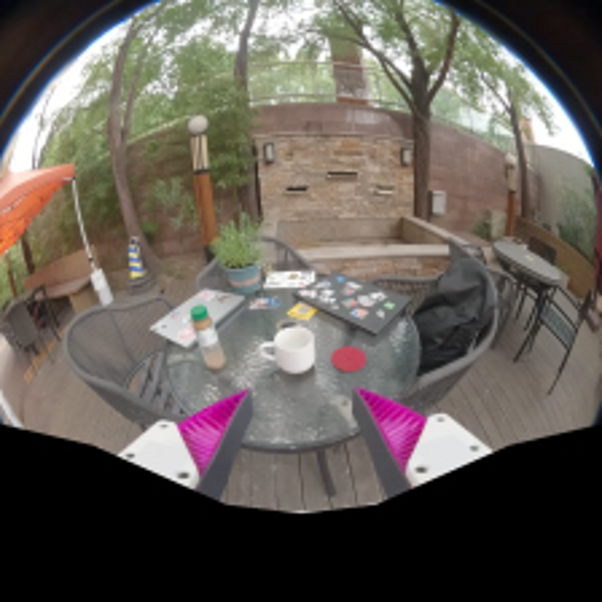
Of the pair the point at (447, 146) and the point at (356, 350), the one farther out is the point at (447, 146).
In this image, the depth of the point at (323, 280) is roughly 1.0m.
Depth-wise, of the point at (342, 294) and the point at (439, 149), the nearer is the point at (342, 294).
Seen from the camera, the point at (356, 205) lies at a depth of 3.7m.
